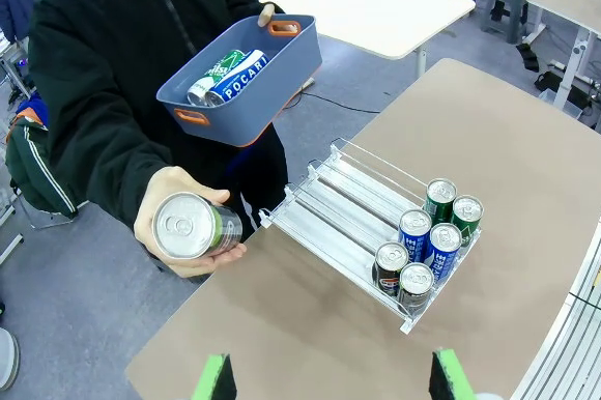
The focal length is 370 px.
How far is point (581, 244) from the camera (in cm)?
67.2
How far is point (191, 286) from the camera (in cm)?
173.7
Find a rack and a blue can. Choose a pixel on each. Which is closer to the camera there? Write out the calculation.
Rack: at (344, 209), depth ≈ 76.7 cm
Blue can: at (416, 220), depth ≈ 58.2 cm
Compare the depths: 58.2 < 76.7
Closer: blue can
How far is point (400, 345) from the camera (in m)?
0.628
